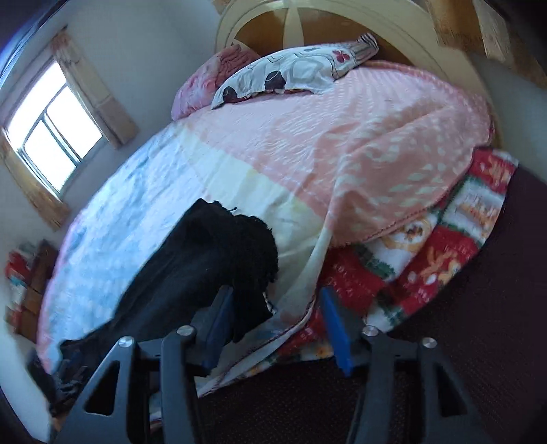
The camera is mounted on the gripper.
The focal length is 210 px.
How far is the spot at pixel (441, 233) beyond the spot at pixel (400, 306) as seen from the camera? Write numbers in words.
two centimetres
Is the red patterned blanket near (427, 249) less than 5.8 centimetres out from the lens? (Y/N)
N
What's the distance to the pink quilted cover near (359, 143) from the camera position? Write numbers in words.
sixteen centimetres
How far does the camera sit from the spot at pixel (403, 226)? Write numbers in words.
sixteen centimetres
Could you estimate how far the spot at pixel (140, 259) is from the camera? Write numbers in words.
twenty-eight centimetres
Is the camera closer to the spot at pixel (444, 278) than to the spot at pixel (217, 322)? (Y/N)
N
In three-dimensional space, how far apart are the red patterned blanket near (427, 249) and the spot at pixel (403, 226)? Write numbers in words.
three centimetres
